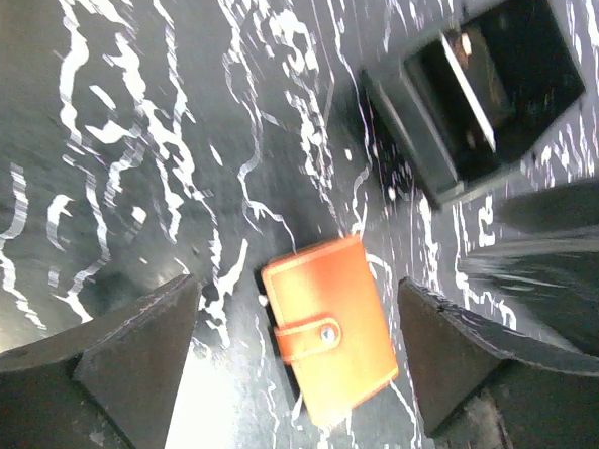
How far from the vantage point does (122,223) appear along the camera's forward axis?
0.22m

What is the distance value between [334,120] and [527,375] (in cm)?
25.4

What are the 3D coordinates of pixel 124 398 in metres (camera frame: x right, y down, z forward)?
(-0.039, 0.039, 0.087)

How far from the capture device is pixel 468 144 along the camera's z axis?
1.036 feet

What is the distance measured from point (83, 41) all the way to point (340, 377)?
0.25 meters

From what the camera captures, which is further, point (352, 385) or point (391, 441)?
point (391, 441)

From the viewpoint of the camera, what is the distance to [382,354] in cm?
27.1

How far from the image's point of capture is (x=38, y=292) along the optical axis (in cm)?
19.3

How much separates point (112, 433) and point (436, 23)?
0.41 metres

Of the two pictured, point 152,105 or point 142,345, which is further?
point 152,105

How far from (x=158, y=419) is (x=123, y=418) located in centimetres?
2.4

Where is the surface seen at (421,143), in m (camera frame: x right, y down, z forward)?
(0.088, -0.058, 0.284)

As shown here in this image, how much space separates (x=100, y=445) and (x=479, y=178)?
282 millimetres

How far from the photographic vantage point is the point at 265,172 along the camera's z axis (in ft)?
0.86

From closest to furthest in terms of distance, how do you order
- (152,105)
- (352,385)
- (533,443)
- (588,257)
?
(533,443) → (588,257) → (152,105) → (352,385)

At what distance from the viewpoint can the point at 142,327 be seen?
0.10 metres

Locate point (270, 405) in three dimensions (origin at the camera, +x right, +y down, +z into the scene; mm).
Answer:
(-18, 114, 243)

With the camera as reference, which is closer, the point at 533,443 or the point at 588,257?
the point at 533,443

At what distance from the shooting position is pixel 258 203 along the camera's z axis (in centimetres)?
25.7

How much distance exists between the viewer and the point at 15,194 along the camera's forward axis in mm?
194

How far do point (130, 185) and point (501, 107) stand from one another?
34.0cm

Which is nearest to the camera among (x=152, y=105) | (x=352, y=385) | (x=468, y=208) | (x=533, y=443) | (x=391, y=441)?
(x=533, y=443)

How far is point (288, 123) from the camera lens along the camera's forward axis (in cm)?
27.6
